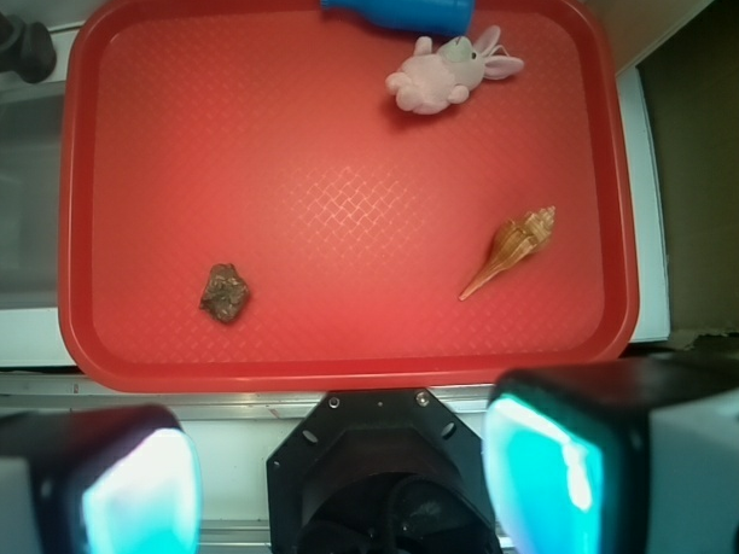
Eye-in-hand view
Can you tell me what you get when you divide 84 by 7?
Dividing 84 by 7 gives 12.

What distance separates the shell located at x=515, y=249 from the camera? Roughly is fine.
10 inches.

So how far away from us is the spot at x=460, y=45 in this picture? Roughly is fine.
11 inches.

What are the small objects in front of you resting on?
A red plastic tray

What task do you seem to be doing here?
I seem to be picking up or sorting small objects with my gripper.

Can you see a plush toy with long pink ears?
Yes, there is one.

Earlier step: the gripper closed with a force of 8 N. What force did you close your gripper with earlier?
8 N

